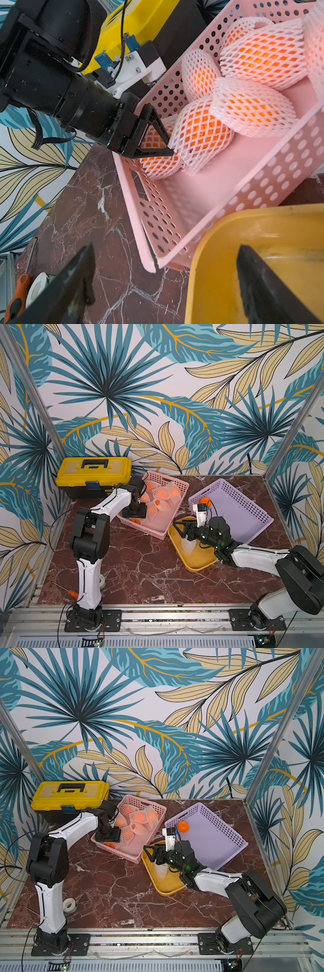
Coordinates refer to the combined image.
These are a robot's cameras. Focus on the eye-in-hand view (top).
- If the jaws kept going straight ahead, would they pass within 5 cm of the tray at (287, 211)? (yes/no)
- no
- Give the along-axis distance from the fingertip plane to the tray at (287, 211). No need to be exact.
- 5 cm
